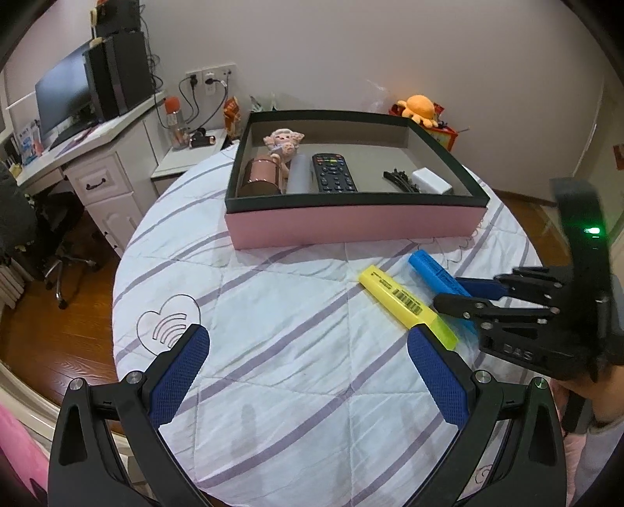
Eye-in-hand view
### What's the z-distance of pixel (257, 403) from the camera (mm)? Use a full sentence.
Pixel (257, 403) has a depth from the camera of 141 mm.

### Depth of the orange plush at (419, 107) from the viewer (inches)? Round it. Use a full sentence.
The depth of the orange plush at (419, 107) is 34 in.

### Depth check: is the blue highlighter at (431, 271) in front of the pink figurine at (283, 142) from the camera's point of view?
Yes.

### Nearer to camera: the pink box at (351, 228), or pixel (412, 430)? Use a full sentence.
Depth-wise, of the pink box at (351, 228) and pixel (412, 430), the nearer is pixel (412, 430).

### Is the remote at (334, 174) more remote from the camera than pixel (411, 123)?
No.

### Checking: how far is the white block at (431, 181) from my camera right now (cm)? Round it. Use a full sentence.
The camera sees the white block at (431, 181) at a depth of 27 cm.

